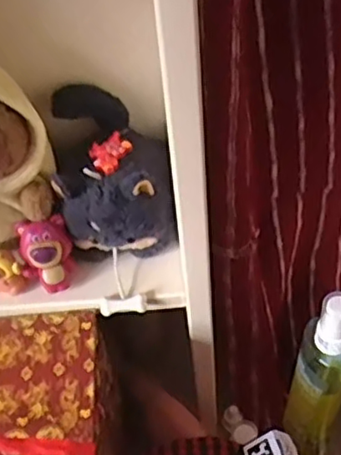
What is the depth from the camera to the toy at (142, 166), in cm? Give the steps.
Edge pixels: (92, 84), (109, 252)
True size across the view: about 10.1 cm
Size in pixels = sqrt((109 - 92)^2 + (252 - 84)^2) = 169 px
Focal length: about 630 px
Distance from the camera = focal length * true size / size in pixels = 630 * 10.1 / 169 = 37.7 cm
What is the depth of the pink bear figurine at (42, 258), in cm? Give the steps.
Edge pixels: (53, 214), (53, 293)
True size across the view: about 4.6 cm
Size in pixels = 293 - 214 = 79 px
Distance from the camera = focal length * true size / size in pixels = 630 * 4.6 / 79 = 36.7 cm
